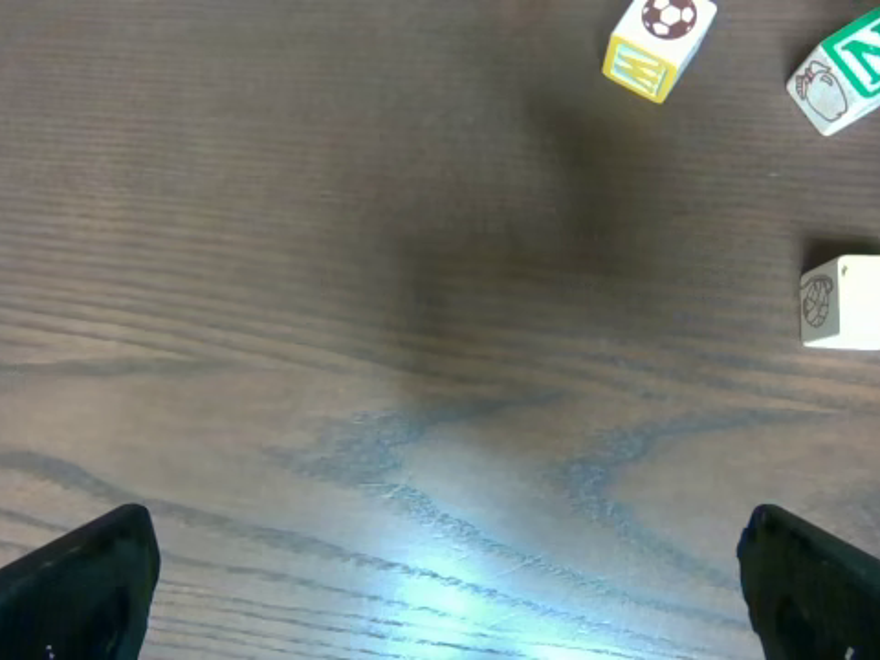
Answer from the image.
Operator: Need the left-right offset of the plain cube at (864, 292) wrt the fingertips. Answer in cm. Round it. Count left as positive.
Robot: -15
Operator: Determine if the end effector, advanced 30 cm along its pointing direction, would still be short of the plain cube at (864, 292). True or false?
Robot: false
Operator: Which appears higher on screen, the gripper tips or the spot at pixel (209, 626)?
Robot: the gripper tips
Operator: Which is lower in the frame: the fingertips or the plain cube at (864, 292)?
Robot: the fingertips
